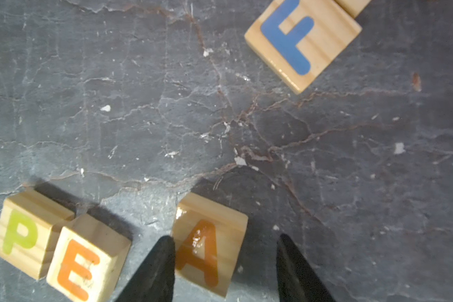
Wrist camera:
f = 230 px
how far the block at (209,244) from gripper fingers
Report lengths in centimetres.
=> 0.9 cm
